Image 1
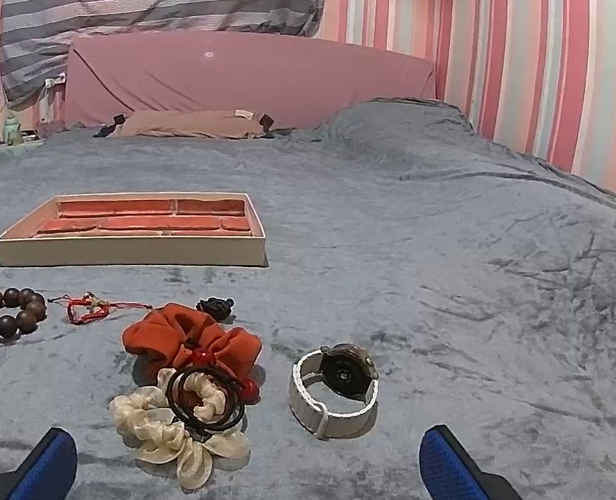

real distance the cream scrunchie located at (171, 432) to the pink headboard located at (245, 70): 2077 millimetres.
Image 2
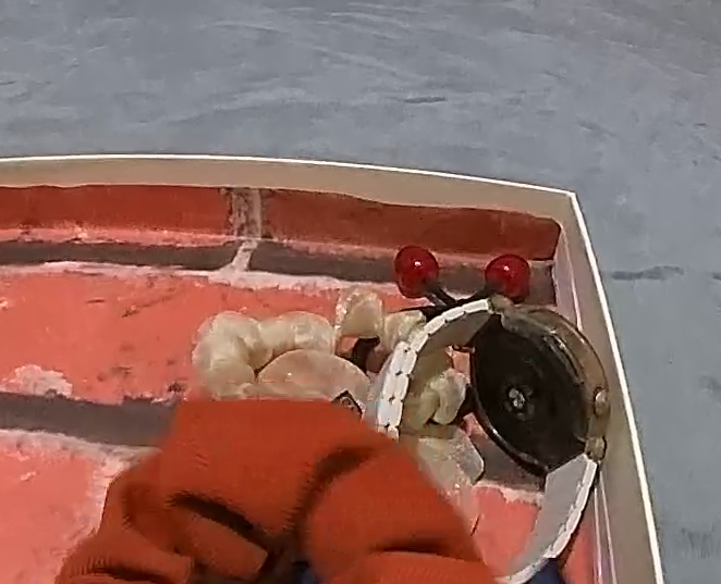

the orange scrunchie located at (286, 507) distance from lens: 107 millimetres.
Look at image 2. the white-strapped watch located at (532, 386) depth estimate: 159 millimetres.
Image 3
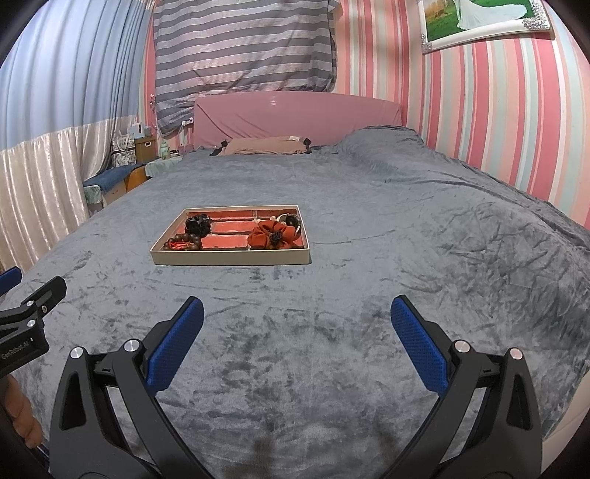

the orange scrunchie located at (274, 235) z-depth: 455 millimetres.
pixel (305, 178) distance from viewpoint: 1010 millimetres.
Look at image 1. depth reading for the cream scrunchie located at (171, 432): 197 millimetres.
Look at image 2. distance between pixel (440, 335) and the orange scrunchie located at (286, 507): 67 millimetres.
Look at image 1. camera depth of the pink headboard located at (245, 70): 1986 millimetres.
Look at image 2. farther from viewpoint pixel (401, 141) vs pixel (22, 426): Pixel (401, 141).
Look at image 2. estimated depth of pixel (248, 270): 243 millimetres.
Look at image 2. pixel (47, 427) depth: 182 millimetres.
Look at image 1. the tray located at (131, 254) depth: 436 millimetres.
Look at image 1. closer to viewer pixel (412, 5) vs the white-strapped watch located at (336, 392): The white-strapped watch located at (336, 392).
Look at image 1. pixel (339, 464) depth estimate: 227 millimetres.
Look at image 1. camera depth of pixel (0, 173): 908 millimetres.
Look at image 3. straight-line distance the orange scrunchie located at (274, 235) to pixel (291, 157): 1152 millimetres.
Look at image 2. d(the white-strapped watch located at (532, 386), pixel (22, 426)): 147 millimetres.
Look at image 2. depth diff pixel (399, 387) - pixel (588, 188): -158 millimetres.
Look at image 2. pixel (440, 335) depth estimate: 161 millimetres.
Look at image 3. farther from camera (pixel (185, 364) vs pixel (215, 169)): Pixel (215, 169).
